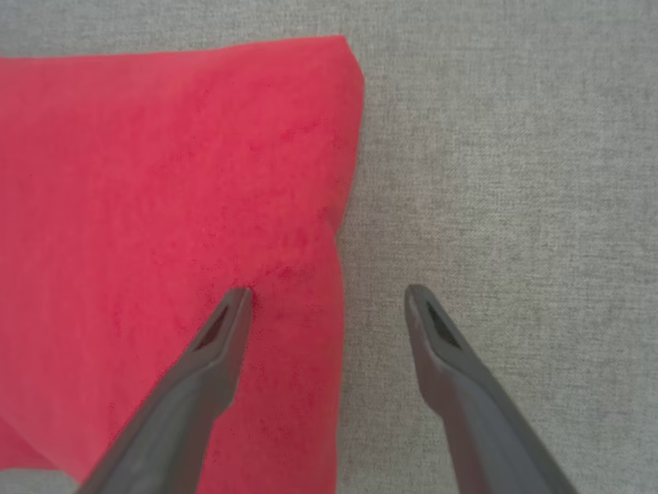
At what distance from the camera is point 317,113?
4.97 inches

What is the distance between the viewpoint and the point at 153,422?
6.6 cm

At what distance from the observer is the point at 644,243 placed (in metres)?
0.126

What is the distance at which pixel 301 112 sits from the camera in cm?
12.6

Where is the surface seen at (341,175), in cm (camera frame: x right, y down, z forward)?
(0.4, -2.2, 12.3)

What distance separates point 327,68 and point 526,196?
0.260 ft

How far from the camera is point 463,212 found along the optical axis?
13.5cm

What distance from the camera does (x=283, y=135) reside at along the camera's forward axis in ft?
0.398

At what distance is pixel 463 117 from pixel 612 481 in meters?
0.138

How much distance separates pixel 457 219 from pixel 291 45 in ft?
0.262

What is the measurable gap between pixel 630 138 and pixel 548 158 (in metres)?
0.029

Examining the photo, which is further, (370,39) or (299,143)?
(370,39)

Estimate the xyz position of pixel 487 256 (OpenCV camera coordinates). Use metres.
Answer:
(0.056, 0.003, 0.133)

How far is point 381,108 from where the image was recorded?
14.3cm

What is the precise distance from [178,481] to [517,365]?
0.372 feet

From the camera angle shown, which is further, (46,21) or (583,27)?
(46,21)

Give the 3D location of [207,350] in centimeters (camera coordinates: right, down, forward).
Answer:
(-2.7, 2.3, 8.4)

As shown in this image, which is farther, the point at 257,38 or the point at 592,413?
the point at 257,38

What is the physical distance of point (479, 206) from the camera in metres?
0.135

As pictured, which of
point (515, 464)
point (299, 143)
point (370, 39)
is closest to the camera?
point (515, 464)

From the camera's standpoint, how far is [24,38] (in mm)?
171

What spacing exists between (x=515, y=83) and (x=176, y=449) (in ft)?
0.494

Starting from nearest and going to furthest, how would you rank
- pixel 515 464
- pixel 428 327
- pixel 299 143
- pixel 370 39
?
pixel 515 464 → pixel 428 327 → pixel 299 143 → pixel 370 39
